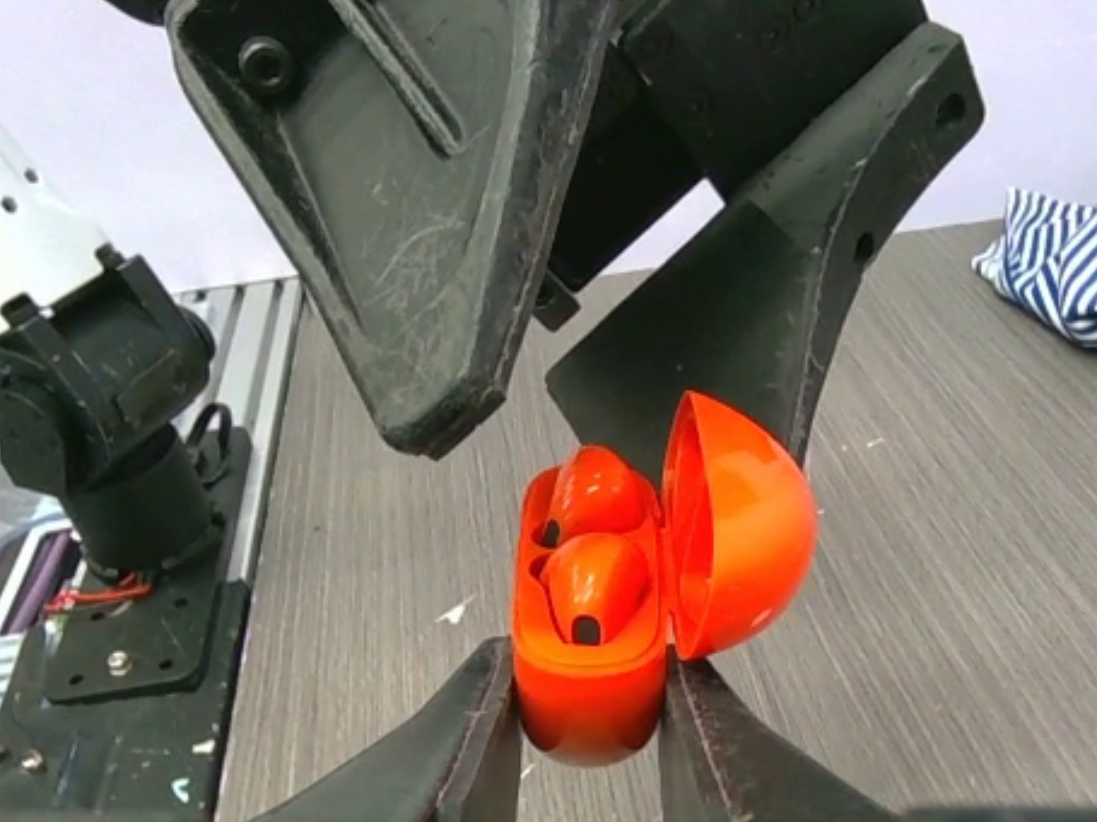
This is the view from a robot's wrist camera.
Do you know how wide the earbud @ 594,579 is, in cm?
1.3 centimeters

